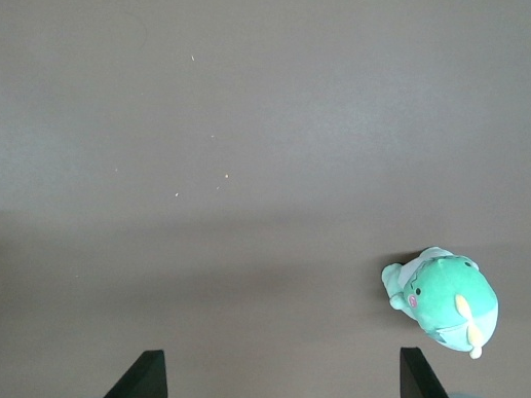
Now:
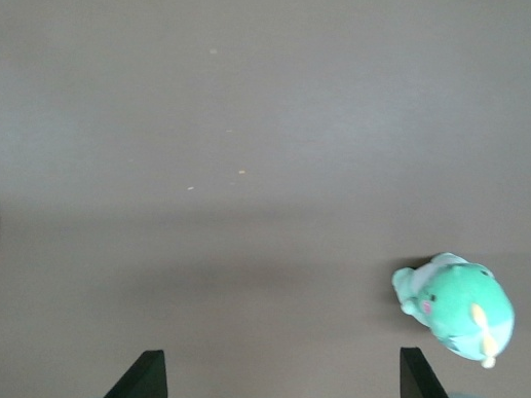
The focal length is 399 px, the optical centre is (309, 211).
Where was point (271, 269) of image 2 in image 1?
[260, 271]
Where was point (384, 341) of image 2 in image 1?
[377, 338]
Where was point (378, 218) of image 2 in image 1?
[364, 216]
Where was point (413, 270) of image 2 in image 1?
[401, 266]
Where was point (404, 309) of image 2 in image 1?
[392, 304]
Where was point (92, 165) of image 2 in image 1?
[78, 175]
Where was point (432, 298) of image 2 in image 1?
[418, 292]
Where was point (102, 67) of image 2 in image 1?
[83, 78]
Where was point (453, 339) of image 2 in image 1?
[440, 332]
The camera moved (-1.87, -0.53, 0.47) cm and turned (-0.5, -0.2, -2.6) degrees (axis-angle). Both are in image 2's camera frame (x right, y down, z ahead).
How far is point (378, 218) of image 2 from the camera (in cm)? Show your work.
In image 1: (364, 216)
Lens distortion: small
Corrected for the turn = (364, 216) rotated by (0.5, 0.2, 2.6) degrees = (365, 215)
Parallax in x = 365 - 378 = -13 px
Pixels from centre = 365 - 309 = 56 px
Depth = (focal length * move right - pixels from centre * move ahead) / parallax = (399 * (-1.87) - 56 * 0.47) / (-13) = (-746.13 - 26.32) / (-13) = -772.45 / (-13) = 59.4 cm
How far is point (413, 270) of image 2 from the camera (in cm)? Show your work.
In image 1: (401, 266)
Lens distortion: small
Corrected for the turn = (401, 266) rotated by (0.5, 0.2, 2.6) degrees = (400, 267)
Parallax in x = 400 - 413 = -13 px
Pixels from centre = 400 - 309 = 91 px
Depth = (focal length * move right - pixels from centre * move ahead) / parallax = (399 * (-1.87) - 91 * 0.47) / (-13) = (-746.13 - 42.77) / (-13) = -788.9 / (-13) = 60.7 cm
